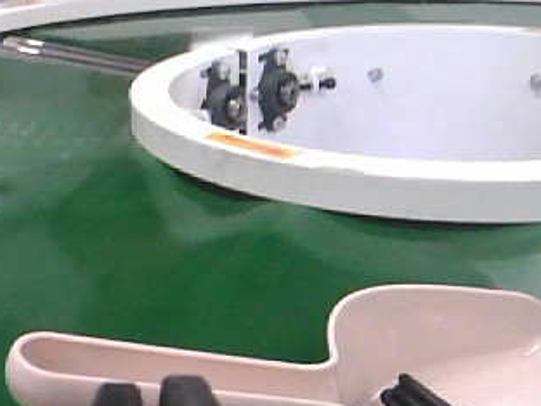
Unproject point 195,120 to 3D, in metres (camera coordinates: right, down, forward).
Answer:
(-0.066, -0.071, 0.739)

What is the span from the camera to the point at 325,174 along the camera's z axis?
0.634 m

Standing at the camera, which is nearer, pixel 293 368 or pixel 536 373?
pixel 293 368

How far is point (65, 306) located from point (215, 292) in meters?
0.093

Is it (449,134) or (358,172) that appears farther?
(449,134)

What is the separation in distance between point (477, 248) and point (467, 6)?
1137 mm

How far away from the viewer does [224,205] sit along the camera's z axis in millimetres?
658

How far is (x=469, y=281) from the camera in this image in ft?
1.800

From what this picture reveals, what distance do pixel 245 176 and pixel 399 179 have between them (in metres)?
0.118

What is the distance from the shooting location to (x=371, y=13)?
157.2cm

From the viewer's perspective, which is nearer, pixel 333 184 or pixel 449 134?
pixel 333 184

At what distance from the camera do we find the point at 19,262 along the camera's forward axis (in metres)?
0.555

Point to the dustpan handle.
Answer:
(167, 366)

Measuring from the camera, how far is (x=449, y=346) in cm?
44.5

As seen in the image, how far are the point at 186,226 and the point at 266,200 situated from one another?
0.254 ft

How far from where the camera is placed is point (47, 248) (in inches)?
22.64

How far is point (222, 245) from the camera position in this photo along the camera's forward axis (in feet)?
1.937

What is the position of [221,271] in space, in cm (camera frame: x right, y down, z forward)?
(-3.2, 4.4, 55.2)
